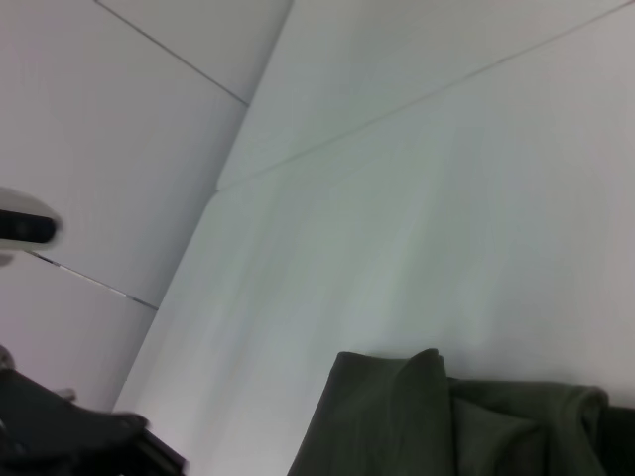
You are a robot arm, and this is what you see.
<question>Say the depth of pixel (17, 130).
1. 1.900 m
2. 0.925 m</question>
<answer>2.</answer>
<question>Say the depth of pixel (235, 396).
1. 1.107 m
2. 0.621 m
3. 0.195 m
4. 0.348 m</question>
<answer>2.</answer>
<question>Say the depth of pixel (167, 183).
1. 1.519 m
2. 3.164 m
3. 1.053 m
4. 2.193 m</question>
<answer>3.</answer>
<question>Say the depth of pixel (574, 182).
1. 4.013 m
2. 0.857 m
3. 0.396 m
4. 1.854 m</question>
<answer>3.</answer>
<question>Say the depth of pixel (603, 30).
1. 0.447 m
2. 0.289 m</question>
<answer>1.</answer>
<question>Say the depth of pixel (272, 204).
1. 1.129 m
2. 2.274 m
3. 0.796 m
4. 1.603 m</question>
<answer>3.</answer>
